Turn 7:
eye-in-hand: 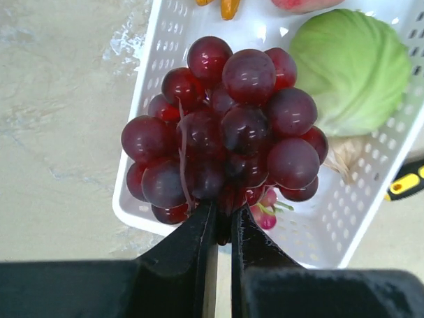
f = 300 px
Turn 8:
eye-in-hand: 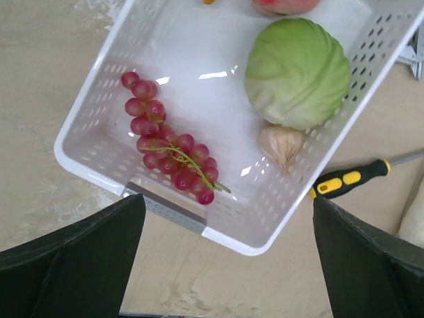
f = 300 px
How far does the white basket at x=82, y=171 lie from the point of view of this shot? 249 millimeters
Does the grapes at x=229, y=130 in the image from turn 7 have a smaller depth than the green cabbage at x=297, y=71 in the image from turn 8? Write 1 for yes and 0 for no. 1
